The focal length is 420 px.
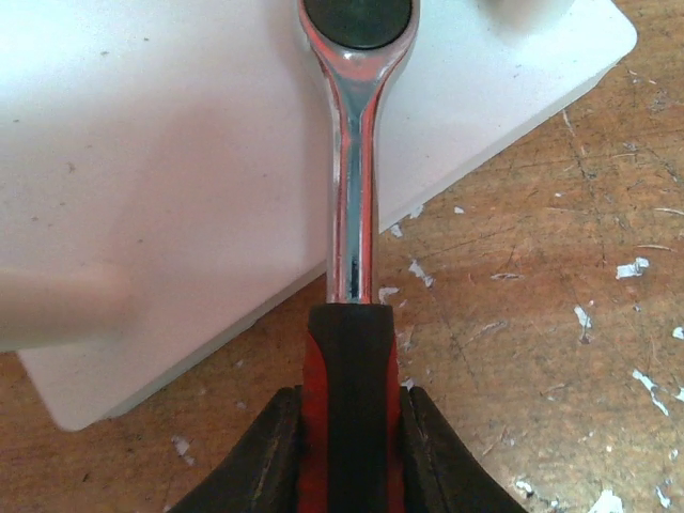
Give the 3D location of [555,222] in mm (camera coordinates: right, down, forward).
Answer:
(53, -10, 106)

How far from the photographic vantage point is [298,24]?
0.089 m

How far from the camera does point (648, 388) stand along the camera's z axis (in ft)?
0.329

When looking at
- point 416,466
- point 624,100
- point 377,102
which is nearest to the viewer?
point 416,466

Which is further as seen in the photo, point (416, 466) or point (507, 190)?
point (507, 190)

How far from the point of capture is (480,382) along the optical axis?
102 mm

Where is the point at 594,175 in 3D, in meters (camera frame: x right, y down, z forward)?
(0.064, -0.022, 0.108)

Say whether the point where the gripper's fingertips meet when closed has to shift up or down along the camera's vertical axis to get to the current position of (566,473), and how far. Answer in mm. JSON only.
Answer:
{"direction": "down", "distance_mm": 17}

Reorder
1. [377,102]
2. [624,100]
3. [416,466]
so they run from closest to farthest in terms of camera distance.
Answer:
[416,466] < [377,102] < [624,100]

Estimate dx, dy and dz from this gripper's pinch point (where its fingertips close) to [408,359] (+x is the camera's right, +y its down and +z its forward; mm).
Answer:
(14, -9, 8)

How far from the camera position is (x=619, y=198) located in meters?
0.107

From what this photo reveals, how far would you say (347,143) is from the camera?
8.8 cm

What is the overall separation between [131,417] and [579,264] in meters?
0.119

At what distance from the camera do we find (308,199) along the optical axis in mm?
95

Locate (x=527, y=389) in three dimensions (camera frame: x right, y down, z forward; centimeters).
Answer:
(4.4, 3.1, 10.1)

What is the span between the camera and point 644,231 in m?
0.105

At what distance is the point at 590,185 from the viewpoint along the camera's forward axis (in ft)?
0.352

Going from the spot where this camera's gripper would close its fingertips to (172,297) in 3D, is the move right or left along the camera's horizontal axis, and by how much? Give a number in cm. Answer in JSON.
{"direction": "left", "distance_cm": 4.0}

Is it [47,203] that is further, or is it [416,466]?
[47,203]

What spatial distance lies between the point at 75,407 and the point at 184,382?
0.023 m

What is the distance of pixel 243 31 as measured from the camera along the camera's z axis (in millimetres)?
100

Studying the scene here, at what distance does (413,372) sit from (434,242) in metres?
0.033

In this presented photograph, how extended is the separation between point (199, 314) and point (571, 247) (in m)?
0.092

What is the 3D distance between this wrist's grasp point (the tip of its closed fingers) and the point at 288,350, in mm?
22

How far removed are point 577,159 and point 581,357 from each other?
0.167 ft

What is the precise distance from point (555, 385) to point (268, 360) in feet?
0.232
